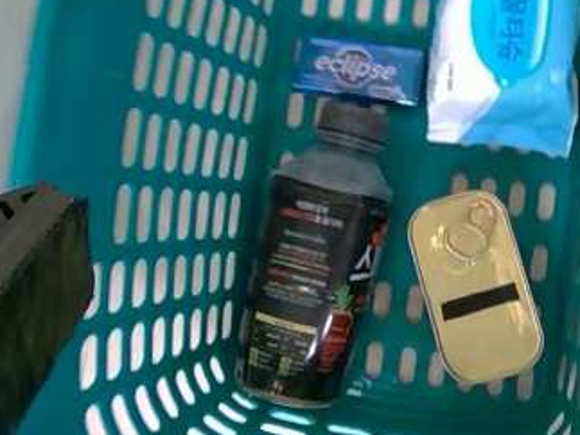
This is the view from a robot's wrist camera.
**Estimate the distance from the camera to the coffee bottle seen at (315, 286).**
376 mm

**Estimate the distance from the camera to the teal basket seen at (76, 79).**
272 mm

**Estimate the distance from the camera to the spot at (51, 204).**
113 mm

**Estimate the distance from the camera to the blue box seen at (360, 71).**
412 mm

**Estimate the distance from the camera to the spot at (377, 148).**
393 mm

